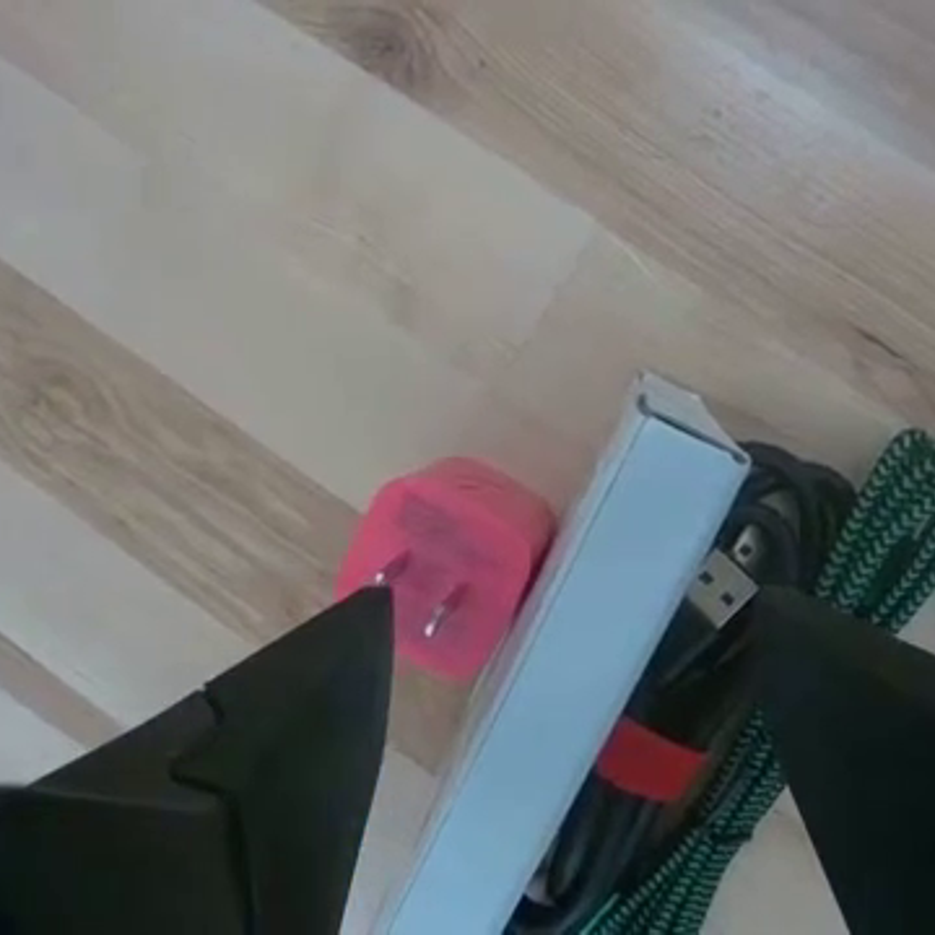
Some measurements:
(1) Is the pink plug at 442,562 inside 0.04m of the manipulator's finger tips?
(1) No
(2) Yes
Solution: 1
